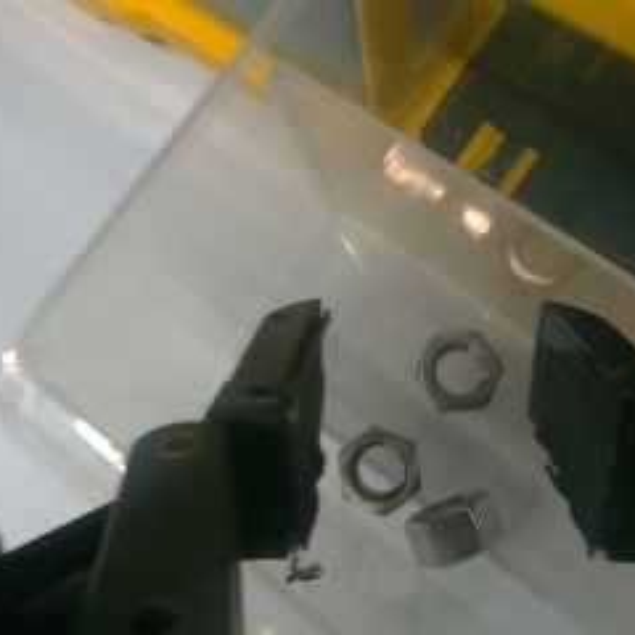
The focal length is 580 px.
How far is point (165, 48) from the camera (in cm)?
22.6
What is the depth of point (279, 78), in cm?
10.5
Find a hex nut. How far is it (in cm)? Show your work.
Position in the image: (453, 527)
Edges: (410, 544), (496, 515)
Size in pixels = √((496 - 410)² + (544 - 515)²) = 91 px
Actual size ≈ 2.2 cm
Depth = focal length × actual size / size in pixels = 580 × 2.2 / 91 = 14.0 cm
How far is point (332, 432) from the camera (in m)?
0.187
